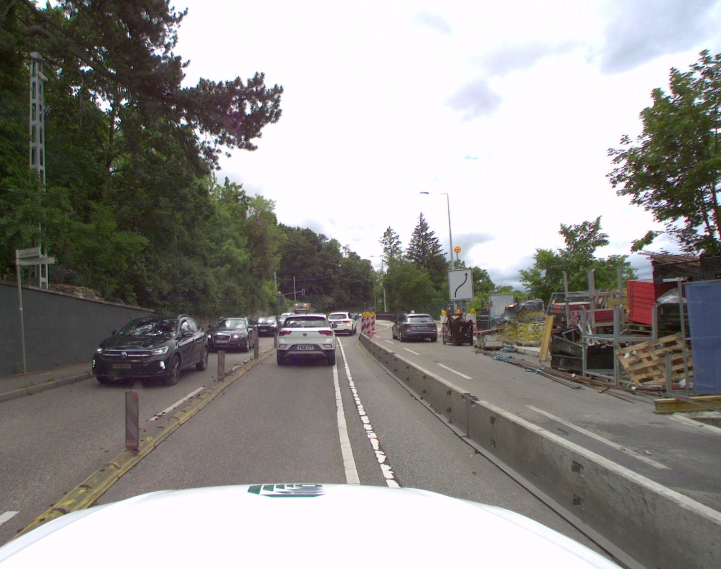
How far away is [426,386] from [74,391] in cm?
669

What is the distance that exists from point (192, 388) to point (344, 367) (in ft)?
16.6

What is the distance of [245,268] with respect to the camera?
40081mm

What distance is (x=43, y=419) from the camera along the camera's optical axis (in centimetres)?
581

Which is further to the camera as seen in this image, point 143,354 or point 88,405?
point 143,354

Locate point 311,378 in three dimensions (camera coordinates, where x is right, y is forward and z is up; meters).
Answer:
(-1.28, 10.89, -2.25)

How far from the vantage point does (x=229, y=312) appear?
111ft

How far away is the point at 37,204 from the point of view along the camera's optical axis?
10831 millimetres

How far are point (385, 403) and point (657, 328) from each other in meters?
6.12

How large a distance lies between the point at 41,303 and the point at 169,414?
6.71m

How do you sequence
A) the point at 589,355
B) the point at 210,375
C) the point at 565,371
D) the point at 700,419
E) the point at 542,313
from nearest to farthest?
the point at 700,419 → the point at 210,375 → the point at 589,355 → the point at 565,371 → the point at 542,313

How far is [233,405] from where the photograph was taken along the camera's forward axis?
7.22 metres

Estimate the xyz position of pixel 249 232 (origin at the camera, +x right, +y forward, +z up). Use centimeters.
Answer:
(-1176, 4604, 529)

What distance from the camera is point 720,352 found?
27.4ft

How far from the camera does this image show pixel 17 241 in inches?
378

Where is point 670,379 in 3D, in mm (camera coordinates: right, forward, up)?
(5099, 8770, -1624)

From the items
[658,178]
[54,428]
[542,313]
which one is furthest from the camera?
[542,313]

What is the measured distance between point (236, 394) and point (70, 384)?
3.86 m

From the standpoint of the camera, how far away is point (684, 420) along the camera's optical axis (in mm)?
7106

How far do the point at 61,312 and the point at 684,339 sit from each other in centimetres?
1356

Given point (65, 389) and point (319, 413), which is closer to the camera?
point (319, 413)

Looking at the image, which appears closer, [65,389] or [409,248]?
[65,389]

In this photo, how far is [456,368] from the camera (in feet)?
42.0
